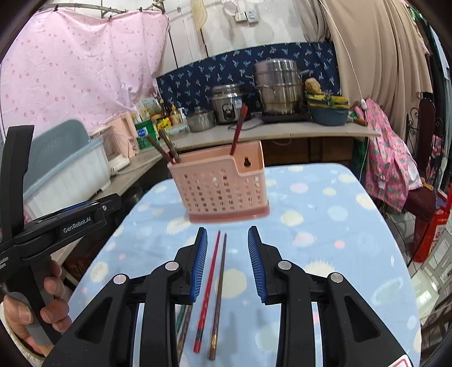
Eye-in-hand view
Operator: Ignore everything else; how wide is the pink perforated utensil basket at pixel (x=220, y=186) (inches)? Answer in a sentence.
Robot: The pink perforated utensil basket at pixel (x=220, y=186) is roughly 7.0 in across.
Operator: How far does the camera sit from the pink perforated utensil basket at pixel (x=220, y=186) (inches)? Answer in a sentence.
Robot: The z-distance from the camera to the pink perforated utensil basket at pixel (x=220, y=186) is 13.2 in.
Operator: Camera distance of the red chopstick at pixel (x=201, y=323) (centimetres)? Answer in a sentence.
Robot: From the lens, the red chopstick at pixel (x=201, y=323) is about 19.3 cm away.
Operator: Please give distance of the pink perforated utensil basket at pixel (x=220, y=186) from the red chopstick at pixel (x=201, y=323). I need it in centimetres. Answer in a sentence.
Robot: The real-world distance between the pink perforated utensil basket at pixel (x=220, y=186) and the red chopstick at pixel (x=201, y=323) is approximately 24.1 cm.
